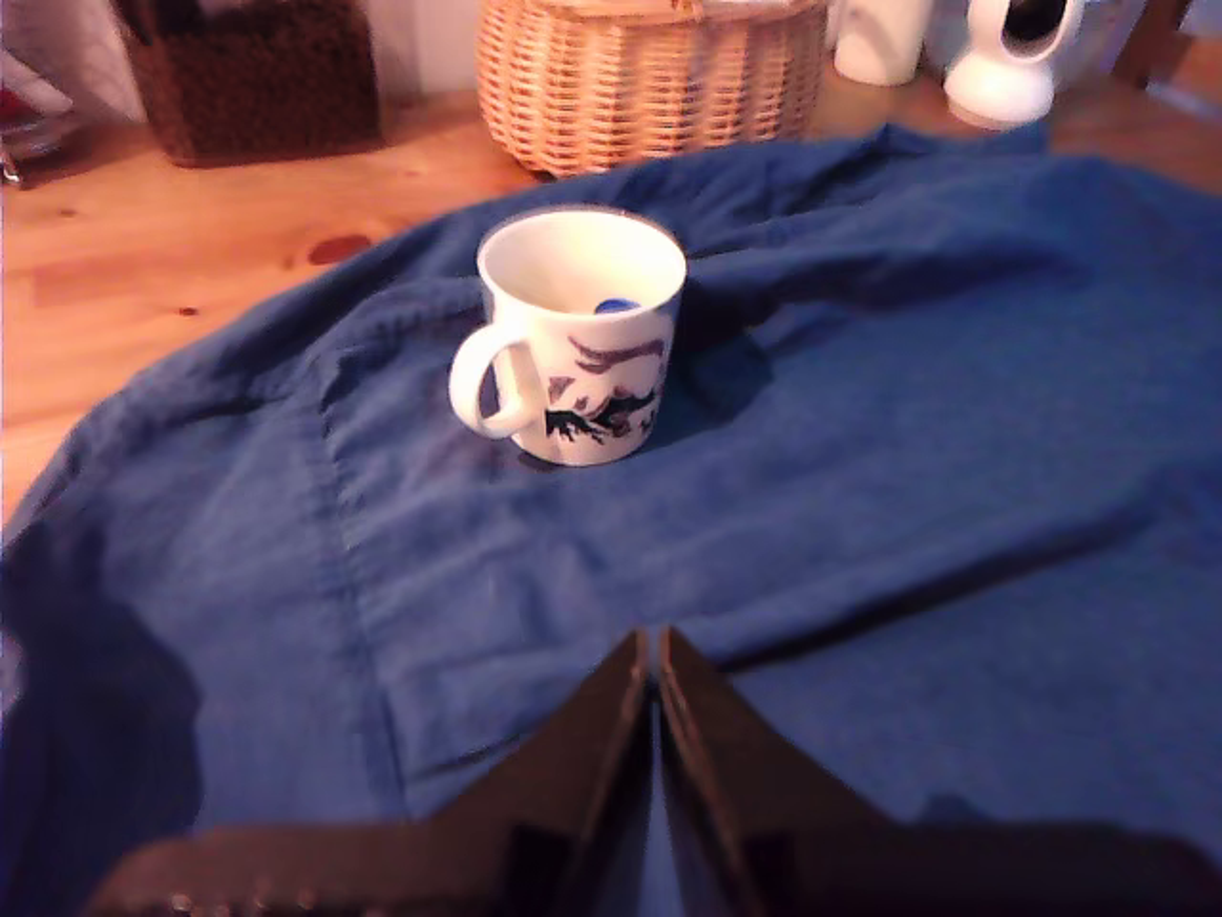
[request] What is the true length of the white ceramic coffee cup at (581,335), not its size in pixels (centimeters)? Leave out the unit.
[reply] 11.1
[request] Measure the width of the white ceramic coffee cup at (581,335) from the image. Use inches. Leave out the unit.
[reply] 2.9
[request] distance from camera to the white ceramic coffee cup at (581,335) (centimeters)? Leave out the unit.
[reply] 32.0
